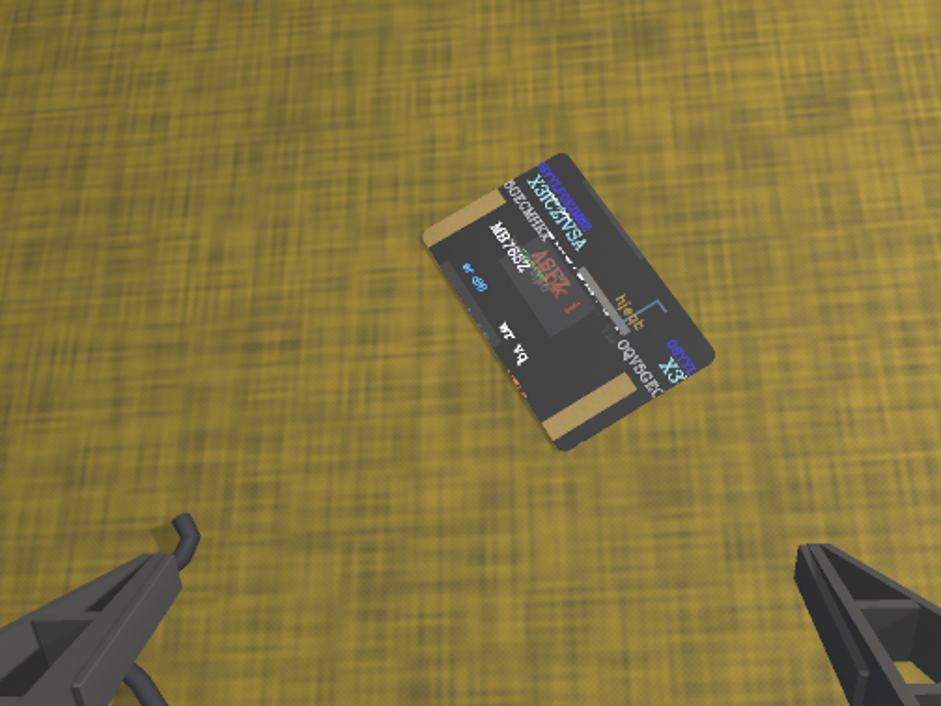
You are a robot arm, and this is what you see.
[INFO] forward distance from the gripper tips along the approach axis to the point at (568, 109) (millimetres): 194
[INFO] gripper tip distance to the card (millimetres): 146
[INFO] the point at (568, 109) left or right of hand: right
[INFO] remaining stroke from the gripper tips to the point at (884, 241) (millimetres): 151
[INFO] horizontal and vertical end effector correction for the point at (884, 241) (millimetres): right by 109, up by 10
